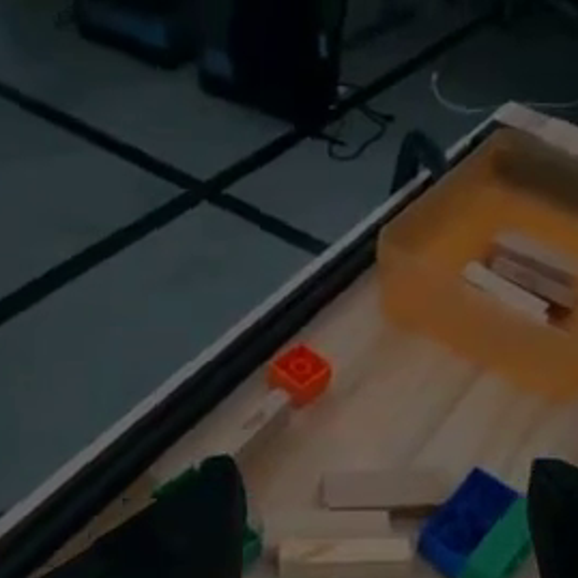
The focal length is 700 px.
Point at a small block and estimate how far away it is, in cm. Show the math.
Location: (331, 559)
Edge pixels: (278, 561), (411, 558)
Apparent size = sqrt((411 - 278)^2 + (561 - 558)^2) = 133 px
Physical size: about 7.3 cm
Depth = focal length * physical size / apparent size = 700 * 7.3 / 133 = 38.4 cm
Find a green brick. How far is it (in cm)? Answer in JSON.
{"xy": [497, 555], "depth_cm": 38.1}
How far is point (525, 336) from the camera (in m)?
0.490
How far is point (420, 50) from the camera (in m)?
3.052
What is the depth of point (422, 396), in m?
0.501
